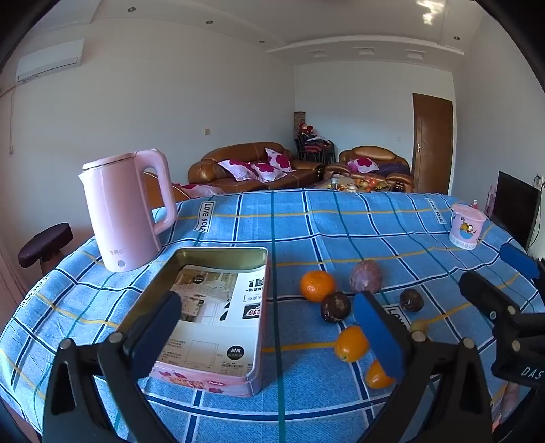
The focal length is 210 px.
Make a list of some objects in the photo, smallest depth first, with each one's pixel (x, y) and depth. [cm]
orange fruit: [375, 377], 13.5 cm
orange fruit: [351, 344], 16.8 cm
dark brown round fruit: [410, 300], 21.1 cm
dark brown round fruit: [335, 307], 22.1 cm
dark brown round fruit: [367, 275], 23.9 cm
orange fruit: [314, 285], 24.9 cm
pink electric kettle: [126, 233], 31.9 cm
brown leather sofa: [151, 182], 109.9 cm
pink floral pillow: [192, 191], 145.3 cm
pink floral pillow: [241, 171], 231.5 cm
brown leather sofa: [207, 170], 234.6 cm
pink floral pillow: [265, 173], 257.9 cm
pink floral pillow: [363, 165], 307.6 cm
pink floral pillow: [281, 162], 308.6 cm
brown leather sofa: [379, 155], 322.5 cm

